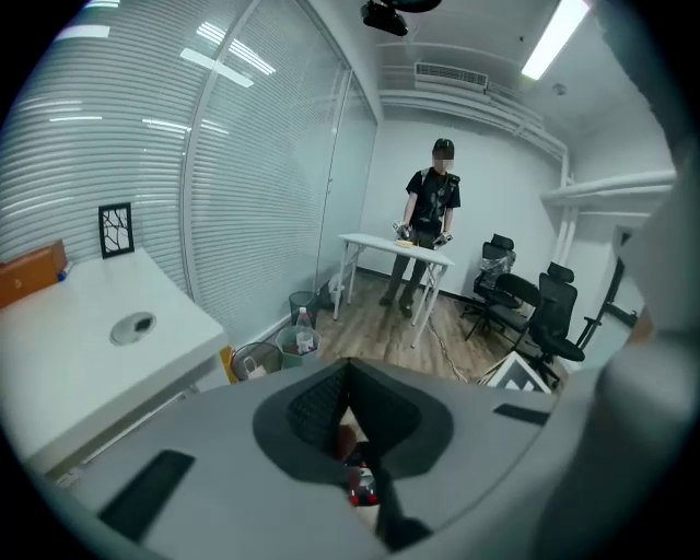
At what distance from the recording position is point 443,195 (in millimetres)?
1255

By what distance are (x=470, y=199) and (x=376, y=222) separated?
145.4cm

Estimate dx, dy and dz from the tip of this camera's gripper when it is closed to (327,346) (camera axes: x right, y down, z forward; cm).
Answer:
(-17.1, 43.7, 101.5)

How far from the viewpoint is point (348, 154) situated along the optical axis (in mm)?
1456

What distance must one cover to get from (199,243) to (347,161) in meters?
1.520

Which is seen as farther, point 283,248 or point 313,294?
point 313,294

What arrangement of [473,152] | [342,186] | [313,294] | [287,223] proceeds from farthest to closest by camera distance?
1. [473,152]
2. [342,186]
3. [313,294]
4. [287,223]

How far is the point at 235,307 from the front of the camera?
0.798 m

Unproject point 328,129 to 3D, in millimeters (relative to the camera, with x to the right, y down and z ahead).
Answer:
(-172, -1175, 1046)

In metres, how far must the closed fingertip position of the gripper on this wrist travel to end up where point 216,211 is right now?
0.814

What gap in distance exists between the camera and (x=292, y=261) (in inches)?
46.83

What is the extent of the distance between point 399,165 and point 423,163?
357 mm

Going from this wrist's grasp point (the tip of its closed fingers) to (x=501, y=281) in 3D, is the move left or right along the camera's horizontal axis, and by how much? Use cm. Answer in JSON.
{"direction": "right", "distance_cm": 143.7}

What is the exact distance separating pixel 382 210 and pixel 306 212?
1.503 meters

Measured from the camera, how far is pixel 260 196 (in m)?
0.761

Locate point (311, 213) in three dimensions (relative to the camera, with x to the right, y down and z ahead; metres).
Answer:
(-0.308, -0.501, 1.231)

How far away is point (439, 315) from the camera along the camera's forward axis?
6.014 feet

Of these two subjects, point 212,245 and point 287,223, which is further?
point 287,223

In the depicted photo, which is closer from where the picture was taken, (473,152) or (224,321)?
(224,321)

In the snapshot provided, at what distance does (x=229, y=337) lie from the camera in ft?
2.555

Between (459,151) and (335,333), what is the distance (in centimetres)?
293.2

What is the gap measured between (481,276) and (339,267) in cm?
184.1

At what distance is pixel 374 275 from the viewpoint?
2827mm

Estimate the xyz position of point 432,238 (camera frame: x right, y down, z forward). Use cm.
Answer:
(78.3, -36.9, 146.2)

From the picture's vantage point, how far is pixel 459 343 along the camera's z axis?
1.352m

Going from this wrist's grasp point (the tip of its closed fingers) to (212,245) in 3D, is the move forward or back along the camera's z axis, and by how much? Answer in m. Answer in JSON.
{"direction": "forward", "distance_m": 0.489}

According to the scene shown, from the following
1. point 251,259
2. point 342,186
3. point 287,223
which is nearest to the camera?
point 251,259
